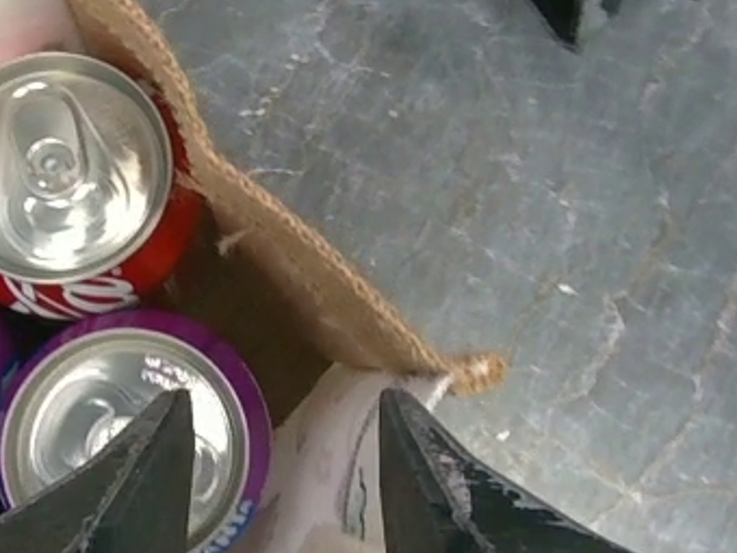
Input: What is the range offset of the spot at 113,287 behind the spot at 113,3? Measure in inches. Digits only.
Output: 1.4
Input: I want to know how far the spot at 295,100 is from the camera. Measure in inches. Digits only.
Output: 12.5
Input: Please estimate how far the spot at 113,287 lies from the spot at 315,380. Measure in inches. Digits only.
Output: 4.6
Input: What depth would a depth sensor at the camera report for the spot at 315,380? Measure in inches. Digits only.
Output: 11.7
Input: What depth does the camera see the spot at 718,417 at? Measure in inches. Digits only.
Output: 12.8
Input: Measure the spot at 571,454 to the spot at 295,100, straight line. Measure in inches. Digits only.
Output: 6.5
Input: How far into the scene is the spot at 644,541, counting from the camera? Measure in inches. Digits only.
Output: 12.3
Input: From where this photo was taken, how far away is the spot at 571,454? Measure in inches. Digits only.
Output: 12.3
